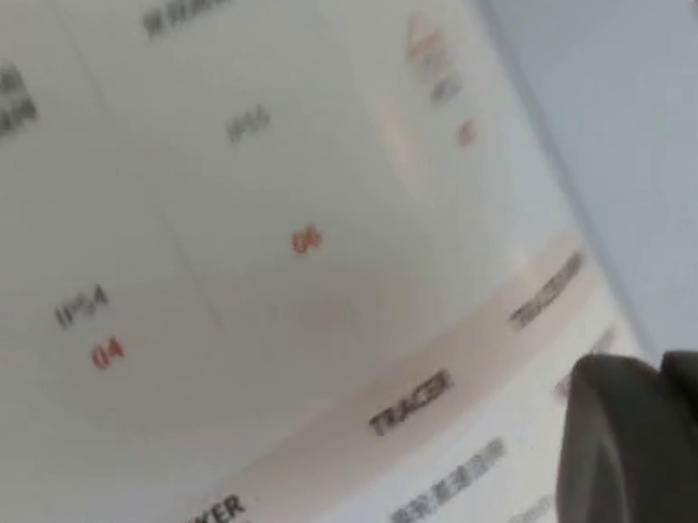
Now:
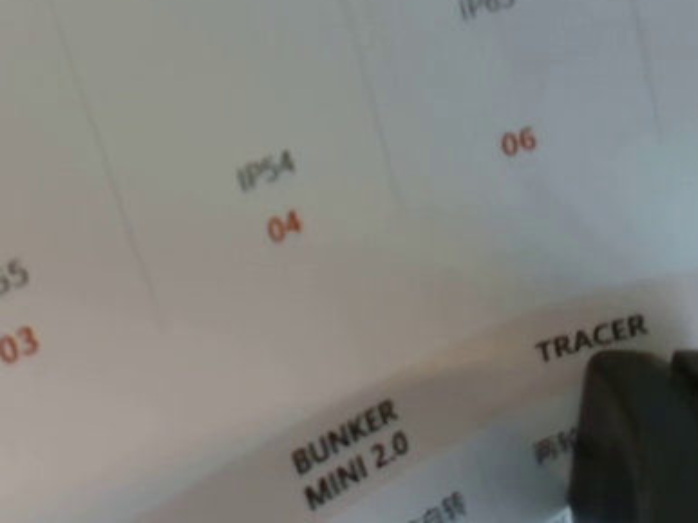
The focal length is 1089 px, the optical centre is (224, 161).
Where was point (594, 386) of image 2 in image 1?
on the gripper
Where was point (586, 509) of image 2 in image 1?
on the gripper
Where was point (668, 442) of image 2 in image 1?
on the gripper
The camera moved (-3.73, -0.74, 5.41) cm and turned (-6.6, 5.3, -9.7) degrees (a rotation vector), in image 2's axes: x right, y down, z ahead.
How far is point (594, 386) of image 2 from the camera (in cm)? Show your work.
Match in image 1: it moves with the camera, so can't triangulate
Depth by eye ≈ 10.8 cm
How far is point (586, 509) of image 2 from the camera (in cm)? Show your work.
Match in image 1: it moves with the camera, so can't triangulate
Depth by eye ≈ 11.0 cm
